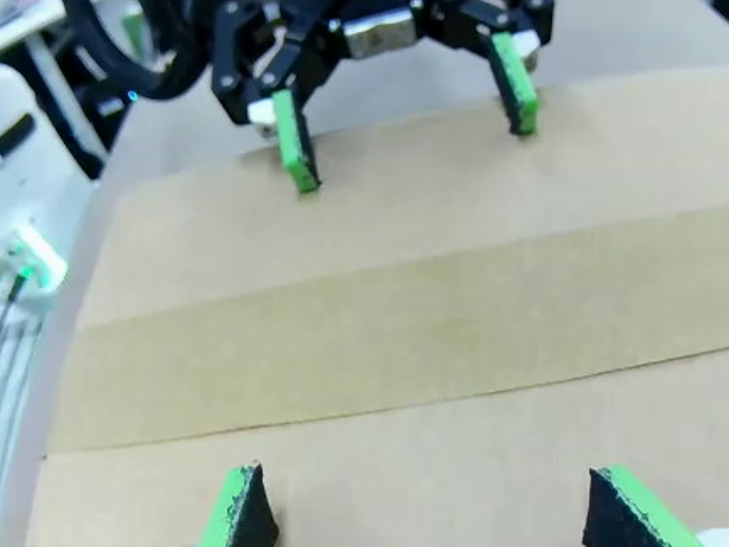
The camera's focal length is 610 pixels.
Determine whether the point at 635,332 or the point at 615,59 is closer to the camera. Tell me briefly.
Answer: The point at 635,332 is in front.
Determine whether the point at 638,234 or the point at 103,329 is closer to the camera. Tell me briefly.
Answer: The point at 638,234 is in front.
Determine whether the point at 610,271 or the point at 585,460 is closer to the camera. Tell me briefly.
Answer: The point at 585,460 is in front.
Estimate the true distance between the point at 103,329 and the point at 638,234. Roughly is fine. Tell me briefly.
Answer: Around 200 mm.
Report the depth value at the point at 591,323. Roughly is fine. Tell me briefly.
Answer: 174 mm.
what is distance between the point at 591,323 and the point at 615,59
Roughly is fine. Tell me briefly.
Answer: Straight line: 381 mm.
So how far is the point at 610,271 from the point at 585,460? Roughly is fine. Tell me briefly.
Answer: Around 68 mm, point to point.
